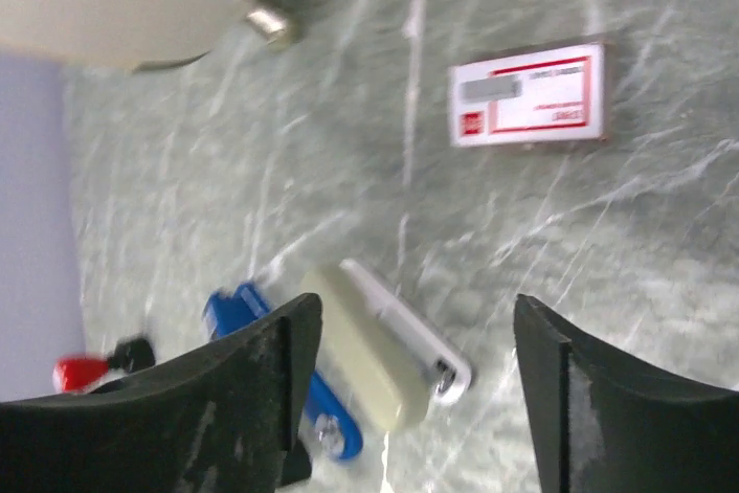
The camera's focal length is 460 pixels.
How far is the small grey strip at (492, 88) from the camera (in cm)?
21.5
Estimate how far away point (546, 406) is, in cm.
10.9
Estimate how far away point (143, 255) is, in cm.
45.1
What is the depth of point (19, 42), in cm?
17.5
